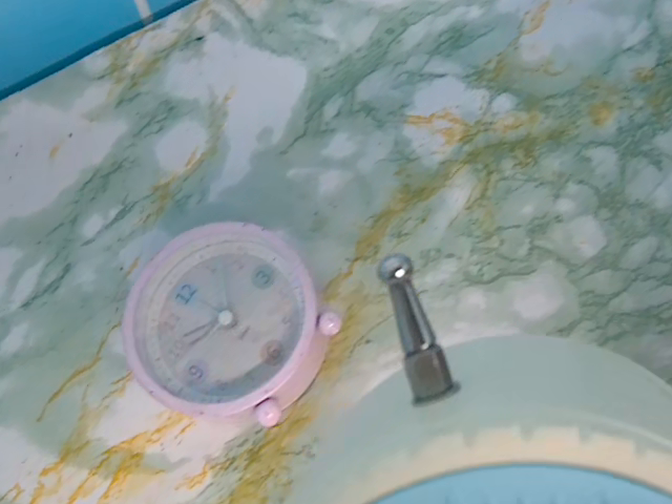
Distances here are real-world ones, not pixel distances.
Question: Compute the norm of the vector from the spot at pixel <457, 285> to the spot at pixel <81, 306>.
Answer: About 18.3 cm, straight-line.

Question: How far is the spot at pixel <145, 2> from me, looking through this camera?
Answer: Estimated at 44.0 cm.

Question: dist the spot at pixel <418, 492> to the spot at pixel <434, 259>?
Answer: I get 29.3 cm.

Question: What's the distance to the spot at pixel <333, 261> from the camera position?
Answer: It's 37.2 cm away.

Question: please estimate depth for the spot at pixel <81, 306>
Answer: I'd say 38.3 cm.

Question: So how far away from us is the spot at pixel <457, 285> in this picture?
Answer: Estimated at 35.9 cm.

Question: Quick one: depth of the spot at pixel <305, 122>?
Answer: It's about 39.8 cm away.

